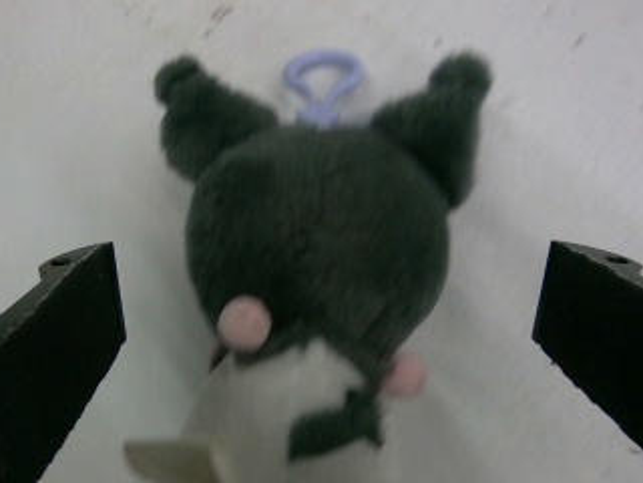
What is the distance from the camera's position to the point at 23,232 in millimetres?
149

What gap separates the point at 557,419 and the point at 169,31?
181mm

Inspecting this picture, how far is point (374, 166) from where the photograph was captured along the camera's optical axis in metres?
0.101

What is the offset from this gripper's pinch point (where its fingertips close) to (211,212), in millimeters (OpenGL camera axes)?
(-24, 13, 11)

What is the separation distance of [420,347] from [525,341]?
2.8 centimetres

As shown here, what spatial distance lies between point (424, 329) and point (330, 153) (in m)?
0.060

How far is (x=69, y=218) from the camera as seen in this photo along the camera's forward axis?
14.9 centimetres

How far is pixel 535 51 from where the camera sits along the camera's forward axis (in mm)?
147

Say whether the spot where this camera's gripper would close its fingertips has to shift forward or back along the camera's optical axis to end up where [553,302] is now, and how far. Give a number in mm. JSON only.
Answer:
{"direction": "back", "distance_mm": 20}

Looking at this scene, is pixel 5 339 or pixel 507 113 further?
pixel 507 113

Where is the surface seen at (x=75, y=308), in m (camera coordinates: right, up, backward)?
(-0.043, -0.012, -0.072)

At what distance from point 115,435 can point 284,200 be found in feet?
0.307

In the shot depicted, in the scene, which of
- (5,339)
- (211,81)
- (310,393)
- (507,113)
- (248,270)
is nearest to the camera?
(5,339)

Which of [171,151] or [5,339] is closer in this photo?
[5,339]

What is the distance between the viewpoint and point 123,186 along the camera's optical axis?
149 millimetres

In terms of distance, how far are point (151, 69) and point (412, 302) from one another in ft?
0.430

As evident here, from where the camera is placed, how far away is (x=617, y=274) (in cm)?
7.8

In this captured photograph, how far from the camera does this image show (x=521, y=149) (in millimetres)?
139

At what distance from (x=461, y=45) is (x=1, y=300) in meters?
0.182

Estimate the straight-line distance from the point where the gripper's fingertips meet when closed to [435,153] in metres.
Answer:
0.042

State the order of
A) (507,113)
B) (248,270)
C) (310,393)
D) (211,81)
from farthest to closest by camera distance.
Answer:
(507,113) > (211,81) > (248,270) > (310,393)

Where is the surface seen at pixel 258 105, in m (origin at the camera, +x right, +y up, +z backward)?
(-0.018, 0.038, -0.120)

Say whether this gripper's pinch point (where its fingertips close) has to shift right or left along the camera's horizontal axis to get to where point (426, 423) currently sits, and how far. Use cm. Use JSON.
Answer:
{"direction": "right", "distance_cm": 3.1}

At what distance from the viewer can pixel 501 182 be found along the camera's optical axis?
13.8 centimetres

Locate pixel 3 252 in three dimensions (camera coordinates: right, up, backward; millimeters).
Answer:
(-116, -4, -148)

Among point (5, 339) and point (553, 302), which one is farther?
point (553, 302)

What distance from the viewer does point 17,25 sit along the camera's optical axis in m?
0.175
